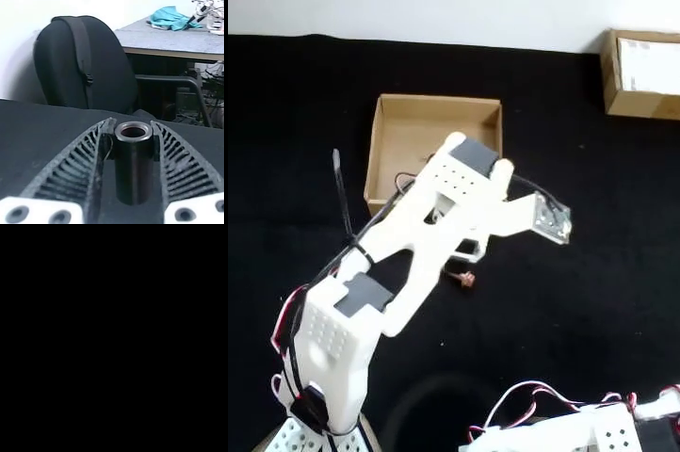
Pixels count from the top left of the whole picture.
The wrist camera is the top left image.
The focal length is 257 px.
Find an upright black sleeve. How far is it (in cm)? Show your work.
Pixel: (132, 167)
Edges: (131, 205), (134, 121)
Apparent size = sqrt((134 - 131)^2 + (205 - 121)^2) = 84 px
Real size: about 4.2 cm
Depth = focal length * real size / apparent size = 257 * 4.2 / 84 = 12.9 cm
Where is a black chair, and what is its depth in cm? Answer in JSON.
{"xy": [111, 67], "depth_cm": 90.7}
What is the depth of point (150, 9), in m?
2.154
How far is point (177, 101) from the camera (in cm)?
132.7
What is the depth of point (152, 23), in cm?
156.0
